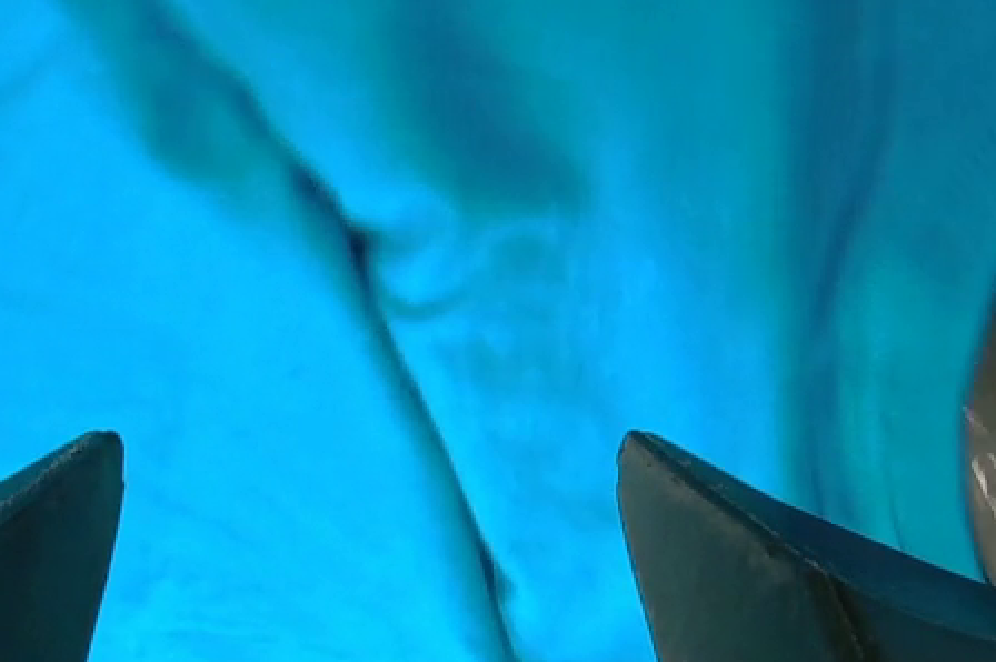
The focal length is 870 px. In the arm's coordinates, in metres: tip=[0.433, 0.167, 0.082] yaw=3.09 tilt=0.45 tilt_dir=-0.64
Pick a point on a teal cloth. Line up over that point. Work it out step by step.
Teal cloth: pixel (361, 152)
Where the gripper would land: (481, 255)
Offset right in the picture ≈ -0.029 m
Offset up in the picture ≈ 0.022 m
Picture right, in the arm's axes = (cos(yaw), sin(yaw)) = (cos(3.09), sin(3.09)) = (-0.999, 0.052)
Picture up, in the arm's axes = (-sin(yaw), cos(yaw)) = (-0.052, -0.999)
Move = offset right × picture right + offset up × picture up = -0.029 × (-0.999, 0.052) + 0.022 × (-0.052, -0.999) = (0.028, -0.023) m
Goal = tip + move = (0.433, 0.167) + (0.028, -0.023) = (0.461, 0.144) m
Length of the move = √(0.028² + (-0.023)²) = 0.036 m
Lined up before moving (within 0.02 m)? 0.036 ≥ 0.02, so no
